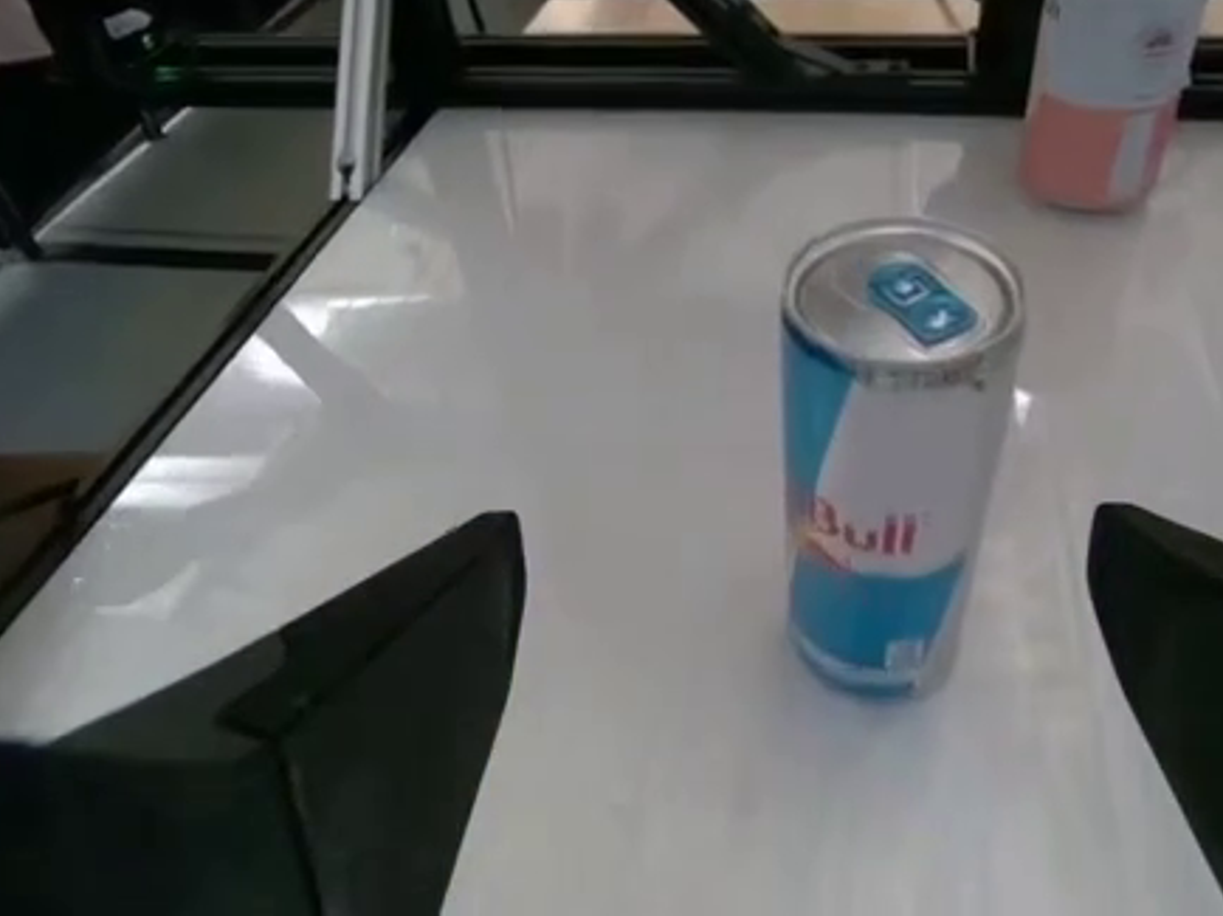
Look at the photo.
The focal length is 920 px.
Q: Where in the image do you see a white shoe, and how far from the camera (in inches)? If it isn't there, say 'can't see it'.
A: can't see it
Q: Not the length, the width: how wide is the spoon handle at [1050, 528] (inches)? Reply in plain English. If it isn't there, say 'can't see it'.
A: can't see it
Q: What gripper opening do I need for the can at [897, 466] (inches)? Reply in plain English. If it isn't there, say 'can't see it'.
A: 1.9 in, roughly.
